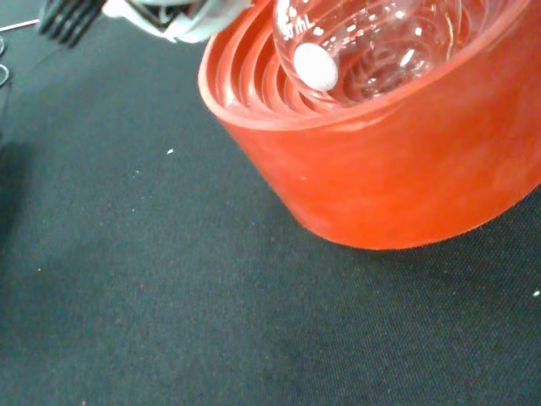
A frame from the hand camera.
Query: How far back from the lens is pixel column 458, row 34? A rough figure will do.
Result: Around 0.13 metres
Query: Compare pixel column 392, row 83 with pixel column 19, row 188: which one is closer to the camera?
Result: Pixel column 392, row 83
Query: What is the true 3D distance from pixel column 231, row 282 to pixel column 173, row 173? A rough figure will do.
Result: Around 0.07 metres
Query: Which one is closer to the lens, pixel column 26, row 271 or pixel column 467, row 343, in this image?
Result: Pixel column 467, row 343
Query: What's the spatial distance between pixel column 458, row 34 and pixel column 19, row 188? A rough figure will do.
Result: Around 0.24 metres
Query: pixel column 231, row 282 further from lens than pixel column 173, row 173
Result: No
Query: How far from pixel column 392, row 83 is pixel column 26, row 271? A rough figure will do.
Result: Around 0.17 metres
